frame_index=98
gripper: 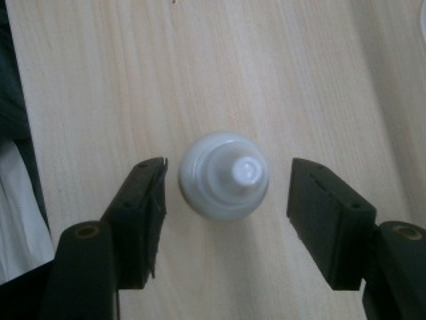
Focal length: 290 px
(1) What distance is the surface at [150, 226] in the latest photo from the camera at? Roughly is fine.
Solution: Looks like 8 cm.
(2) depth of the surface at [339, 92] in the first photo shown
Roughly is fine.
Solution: Close to 15 cm.
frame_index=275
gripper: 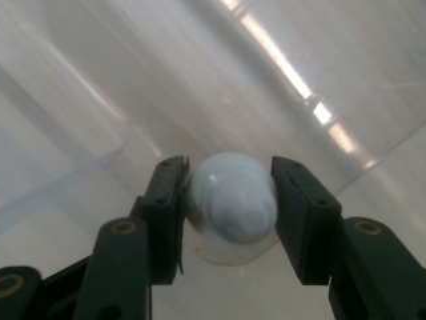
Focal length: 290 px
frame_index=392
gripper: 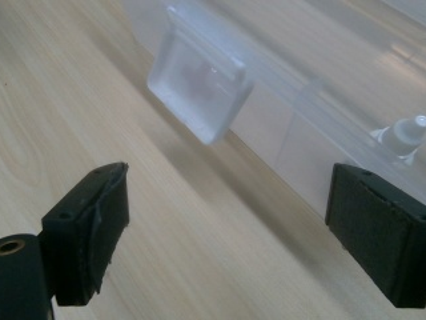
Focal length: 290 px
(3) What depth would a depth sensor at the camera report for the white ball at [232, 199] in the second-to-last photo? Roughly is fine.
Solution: Estimated at 8 cm.
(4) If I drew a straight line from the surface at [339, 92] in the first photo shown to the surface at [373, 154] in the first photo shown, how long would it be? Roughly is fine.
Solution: roughly 4 cm
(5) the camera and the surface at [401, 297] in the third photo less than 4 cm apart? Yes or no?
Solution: no
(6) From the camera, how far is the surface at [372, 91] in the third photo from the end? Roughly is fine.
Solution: Roughly 16 cm.
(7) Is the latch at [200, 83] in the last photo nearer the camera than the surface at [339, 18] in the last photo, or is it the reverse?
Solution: The latch at [200, 83] in the last photo is the nearer one.
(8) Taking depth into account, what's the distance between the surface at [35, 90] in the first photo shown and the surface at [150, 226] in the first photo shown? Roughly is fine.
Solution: They're about 11 cm apart.
